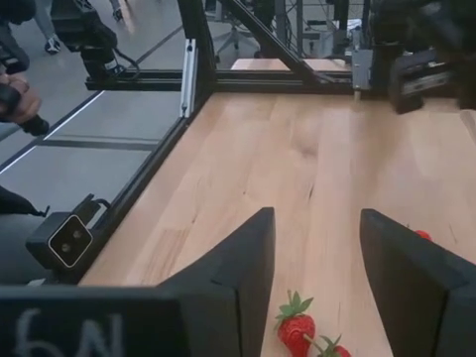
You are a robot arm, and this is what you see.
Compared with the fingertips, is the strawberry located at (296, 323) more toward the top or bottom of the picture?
bottom

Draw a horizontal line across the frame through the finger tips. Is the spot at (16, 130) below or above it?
above

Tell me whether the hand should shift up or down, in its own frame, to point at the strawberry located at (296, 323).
down

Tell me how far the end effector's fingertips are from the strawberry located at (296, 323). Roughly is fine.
approx 19 centimetres

